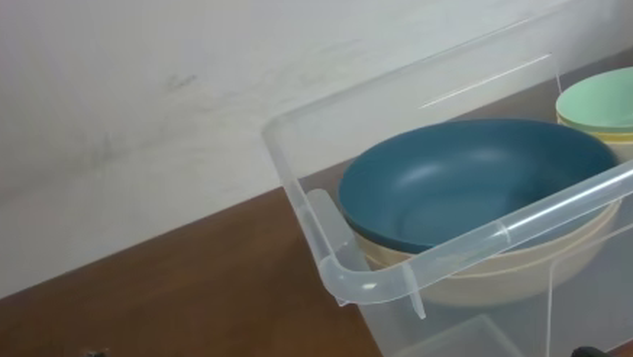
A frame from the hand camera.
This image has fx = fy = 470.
distance from camera to pixel x=417, y=144 (m):
0.432
nearer item, pixel x=420, y=124 vs the cream bowl @ x=516, y=260:
cream bowl @ x=516, y=260
pixel x=135, y=35 depth value (m):
0.545
pixel x=90, y=337/pixel x=288, y=50 closer to camera:
pixel x=90, y=337
viewer distance to pixel x=371, y=350 (m):
0.326
pixel x=139, y=87 camera depth (m):
0.564
